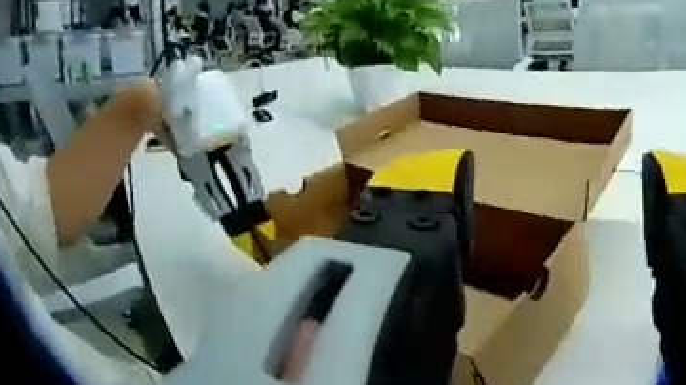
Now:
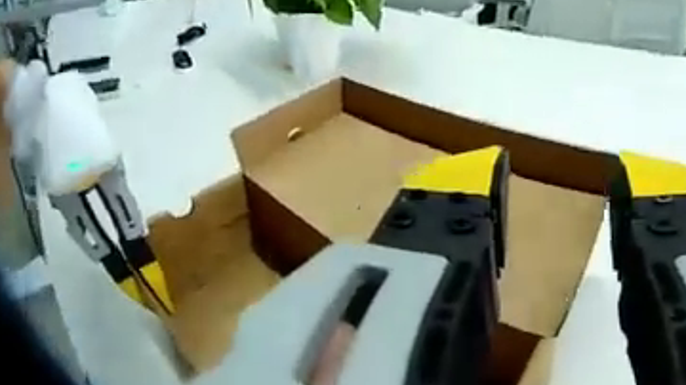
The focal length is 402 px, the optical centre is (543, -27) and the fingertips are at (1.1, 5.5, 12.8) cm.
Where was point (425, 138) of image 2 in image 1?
[501, 128]
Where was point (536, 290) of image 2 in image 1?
[569, 185]
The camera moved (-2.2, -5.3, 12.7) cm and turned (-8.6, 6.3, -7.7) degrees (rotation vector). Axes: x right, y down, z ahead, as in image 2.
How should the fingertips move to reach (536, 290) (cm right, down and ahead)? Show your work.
Same point in image 1: (569, 185)
Lens distortion: too large to triangulate
Estimated depth ≈ 19.1 cm
Right of the camera ≈ -0.4 cm
Down from the camera ≈ 19.6 cm
From the fingertips = (right, down, depth) - fingertips = (-0.4, 19.6, 19.1) - (1.1, 5.5, 12.8) = (-1.5, 14.1, 6.3) cm
Between the fingers? no
